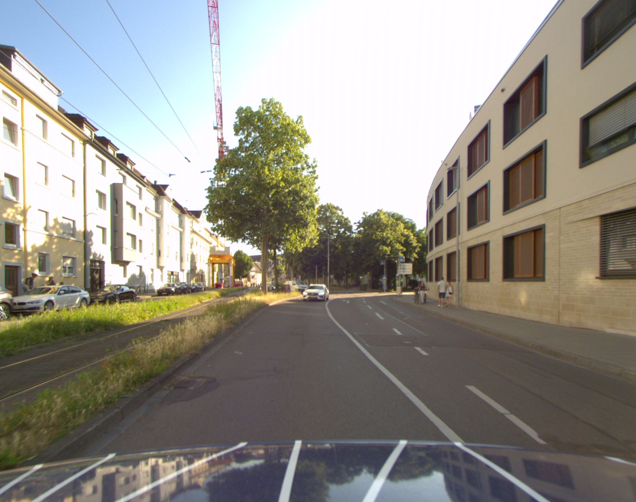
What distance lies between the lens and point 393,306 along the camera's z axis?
1159 inches

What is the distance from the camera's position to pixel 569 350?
907 cm

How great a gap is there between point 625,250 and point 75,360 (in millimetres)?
13917

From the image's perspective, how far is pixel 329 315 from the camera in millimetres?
18470

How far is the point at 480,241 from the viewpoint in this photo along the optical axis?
1723 centimetres

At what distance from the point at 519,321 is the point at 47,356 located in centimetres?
1573

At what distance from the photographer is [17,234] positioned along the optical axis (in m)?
18.1

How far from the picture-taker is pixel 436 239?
91.1 feet

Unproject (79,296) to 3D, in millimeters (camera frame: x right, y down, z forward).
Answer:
(-13533, 2581, 16550)

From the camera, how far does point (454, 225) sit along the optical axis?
2257 centimetres

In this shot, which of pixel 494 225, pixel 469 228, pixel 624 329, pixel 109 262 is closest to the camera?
pixel 624 329

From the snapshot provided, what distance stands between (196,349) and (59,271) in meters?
21.9

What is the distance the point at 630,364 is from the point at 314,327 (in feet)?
30.8

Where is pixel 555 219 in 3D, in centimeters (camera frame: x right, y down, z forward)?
(800, -101, 1128)

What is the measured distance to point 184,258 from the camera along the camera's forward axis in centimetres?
5337

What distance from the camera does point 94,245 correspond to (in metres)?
26.0

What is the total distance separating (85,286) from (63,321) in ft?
65.4

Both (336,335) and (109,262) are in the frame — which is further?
(109,262)

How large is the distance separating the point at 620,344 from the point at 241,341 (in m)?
10.3

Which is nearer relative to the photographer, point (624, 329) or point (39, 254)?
point (624, 329)

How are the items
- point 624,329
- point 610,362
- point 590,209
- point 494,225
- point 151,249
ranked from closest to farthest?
point 610,362 < point 624,329 < point 590,209 < point 494,225 < point 151,249

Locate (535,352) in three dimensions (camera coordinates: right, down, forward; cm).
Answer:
(615, 292, 897)

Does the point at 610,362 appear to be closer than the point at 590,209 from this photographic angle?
Yes
